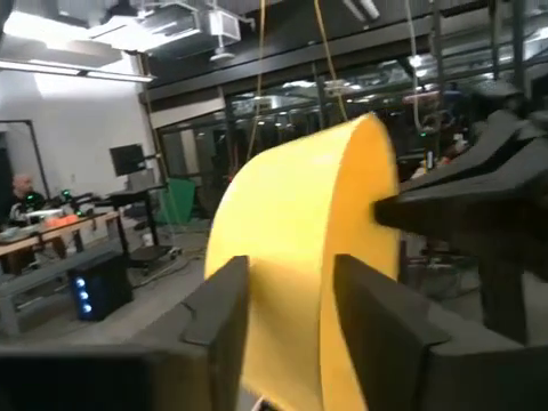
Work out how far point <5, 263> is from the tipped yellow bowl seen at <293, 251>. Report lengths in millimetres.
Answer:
approx 3501 mm
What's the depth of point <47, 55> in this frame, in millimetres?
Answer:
4185 mm from the camera.
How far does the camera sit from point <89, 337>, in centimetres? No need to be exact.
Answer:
288 cm, roughly.
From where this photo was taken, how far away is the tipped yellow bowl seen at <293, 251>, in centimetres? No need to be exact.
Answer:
Somewhere near 10 cm.
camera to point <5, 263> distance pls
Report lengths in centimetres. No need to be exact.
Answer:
283 cm from the camera.
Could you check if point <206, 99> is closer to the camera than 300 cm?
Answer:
No.
